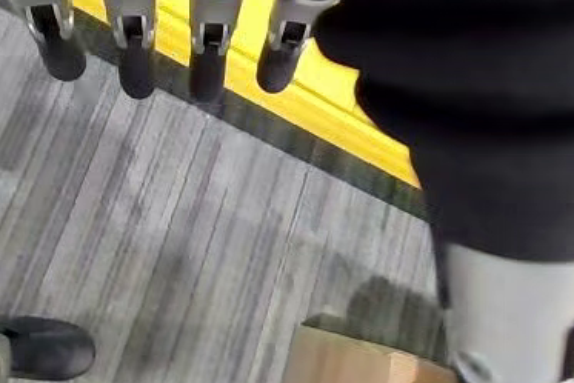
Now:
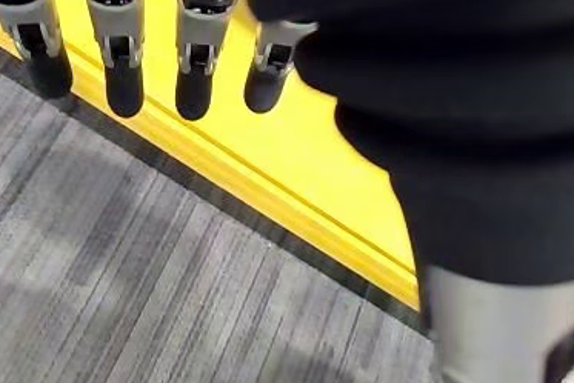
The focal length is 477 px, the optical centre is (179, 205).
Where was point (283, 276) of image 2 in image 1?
[225, 148]
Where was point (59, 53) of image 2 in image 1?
on the gripper
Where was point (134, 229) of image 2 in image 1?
[59, 110]
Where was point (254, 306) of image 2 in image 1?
[197, 180]
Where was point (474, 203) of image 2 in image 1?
on the gripper
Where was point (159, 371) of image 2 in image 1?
[103, 248]
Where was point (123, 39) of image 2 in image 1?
on the gripper
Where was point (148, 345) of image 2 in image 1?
[89, 224]
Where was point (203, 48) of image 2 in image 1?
on the gripper
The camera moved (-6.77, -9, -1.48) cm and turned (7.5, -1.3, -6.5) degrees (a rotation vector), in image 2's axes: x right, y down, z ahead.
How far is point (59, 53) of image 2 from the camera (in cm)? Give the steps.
Match in image 1: it moves with the camera, so can't triangulate
Estimated depth ≈ 14.9 cm
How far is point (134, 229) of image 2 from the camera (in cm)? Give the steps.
Match in image 1: (59, 110)
Lens distortion: small
Corrected for the turn = (59, 110) rotated by (-7.5, 1.3, 6.5) degrees = (80, 162)
Disparity in y = 162 - 229 = -67 px
Pixels from centre = 162 - 205 = -43 px
Depth = (focal length * move down - pixels from centre * move ahead) / disparity = (477 * (-9) - (-43) * (-1.48)) / (-67) = (-4293 - 63.64) / (-67) = -4356.64 / (-67) = 65.0 cm
